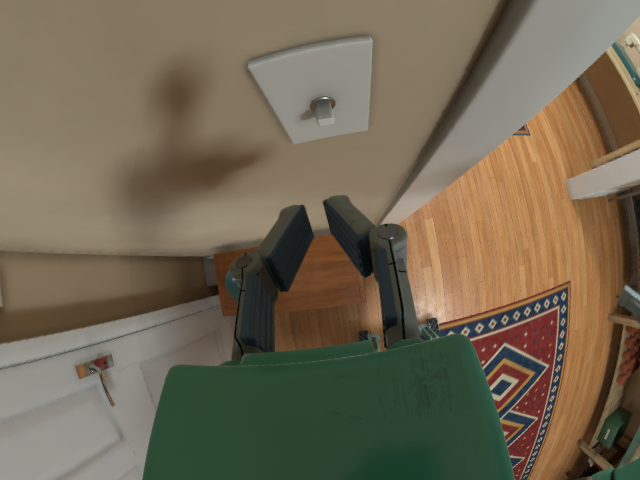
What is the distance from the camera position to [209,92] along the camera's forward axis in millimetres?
133

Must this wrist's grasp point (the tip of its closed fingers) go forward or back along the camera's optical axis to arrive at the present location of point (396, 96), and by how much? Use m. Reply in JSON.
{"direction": "forward", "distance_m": 0.043}

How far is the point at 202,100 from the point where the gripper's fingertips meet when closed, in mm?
124

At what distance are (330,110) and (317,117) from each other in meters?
0.011

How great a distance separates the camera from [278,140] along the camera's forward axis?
0.733ft

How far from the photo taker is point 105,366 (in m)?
0.464

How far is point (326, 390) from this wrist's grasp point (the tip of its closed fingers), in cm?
9.5

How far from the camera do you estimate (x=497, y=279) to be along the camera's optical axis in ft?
3.940

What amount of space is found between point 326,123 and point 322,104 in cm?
2.0

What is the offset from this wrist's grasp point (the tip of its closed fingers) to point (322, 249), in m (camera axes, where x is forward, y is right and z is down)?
(0.777, 0.010, 0.042)

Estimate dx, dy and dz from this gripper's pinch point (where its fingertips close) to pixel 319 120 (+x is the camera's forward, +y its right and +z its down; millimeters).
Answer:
(25, 0, -75)

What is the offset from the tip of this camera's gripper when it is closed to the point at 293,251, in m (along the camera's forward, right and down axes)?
(-0.011, -0.012, 0.012)

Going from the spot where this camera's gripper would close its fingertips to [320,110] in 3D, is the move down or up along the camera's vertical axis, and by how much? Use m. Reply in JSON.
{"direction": "up", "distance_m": 0.085}

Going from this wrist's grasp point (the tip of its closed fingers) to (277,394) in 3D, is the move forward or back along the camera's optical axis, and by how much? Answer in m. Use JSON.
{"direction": "back", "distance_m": 0.088}

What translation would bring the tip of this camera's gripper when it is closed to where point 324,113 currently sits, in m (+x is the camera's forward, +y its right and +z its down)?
(0.026, 0.004, -0.081)

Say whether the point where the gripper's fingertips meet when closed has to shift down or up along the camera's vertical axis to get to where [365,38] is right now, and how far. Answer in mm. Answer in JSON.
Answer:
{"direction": "up", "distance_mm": 108}

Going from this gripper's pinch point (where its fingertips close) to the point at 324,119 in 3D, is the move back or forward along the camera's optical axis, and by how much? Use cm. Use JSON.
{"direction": "forward", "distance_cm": 2.4}

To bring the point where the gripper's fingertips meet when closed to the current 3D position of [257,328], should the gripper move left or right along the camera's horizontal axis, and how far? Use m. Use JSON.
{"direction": "left", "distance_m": 0.020}

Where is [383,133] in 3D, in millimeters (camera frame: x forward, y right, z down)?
(236, 68, -113)
